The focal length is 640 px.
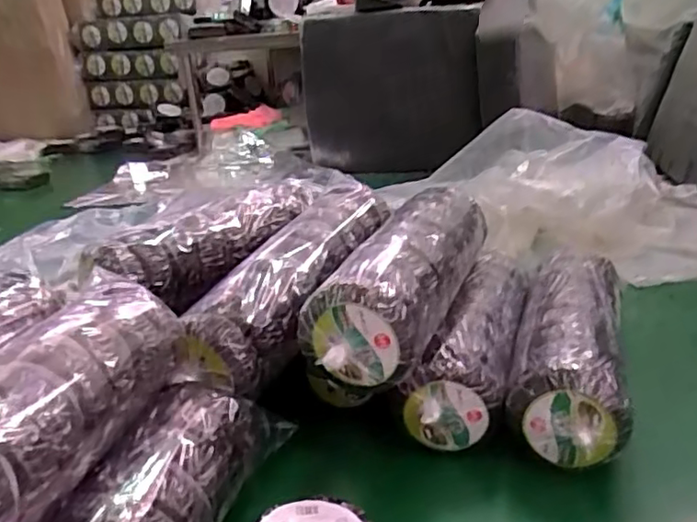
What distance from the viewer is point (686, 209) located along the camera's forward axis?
227.4 cm

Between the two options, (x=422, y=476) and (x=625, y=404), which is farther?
(x=422, y=476)

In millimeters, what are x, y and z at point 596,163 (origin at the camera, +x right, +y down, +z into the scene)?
(933, -369, 2394)

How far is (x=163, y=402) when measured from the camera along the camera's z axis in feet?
3.266

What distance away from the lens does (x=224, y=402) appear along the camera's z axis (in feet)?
3.275

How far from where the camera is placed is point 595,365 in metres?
1.009

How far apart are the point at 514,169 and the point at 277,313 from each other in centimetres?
160.5

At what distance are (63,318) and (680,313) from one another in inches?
56.75

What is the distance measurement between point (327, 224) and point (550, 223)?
36.44 inches

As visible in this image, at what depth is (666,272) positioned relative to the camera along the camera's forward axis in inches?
69.80

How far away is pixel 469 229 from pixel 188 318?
626 mm

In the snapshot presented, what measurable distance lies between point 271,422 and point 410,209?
1.677 ft

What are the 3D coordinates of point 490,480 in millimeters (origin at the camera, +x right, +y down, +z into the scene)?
(237, 365, 1059)

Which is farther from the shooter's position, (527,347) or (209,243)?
(209,243)

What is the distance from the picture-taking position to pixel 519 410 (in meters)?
1.059

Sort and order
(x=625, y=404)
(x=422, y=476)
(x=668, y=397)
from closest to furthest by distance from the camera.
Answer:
(x=625, y=404) → (x=422, y=476) → (x=668, y=397)

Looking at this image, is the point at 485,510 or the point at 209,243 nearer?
the point at 485,510

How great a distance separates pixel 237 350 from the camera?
1.029 m

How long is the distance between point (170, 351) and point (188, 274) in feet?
0.967

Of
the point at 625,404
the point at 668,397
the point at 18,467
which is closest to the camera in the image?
the point at 18,467

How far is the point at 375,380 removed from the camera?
0.984 m

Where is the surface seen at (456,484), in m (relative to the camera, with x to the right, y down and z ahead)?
(0.181, 0.376, 1.067)

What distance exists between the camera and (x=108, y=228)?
221.7 cm
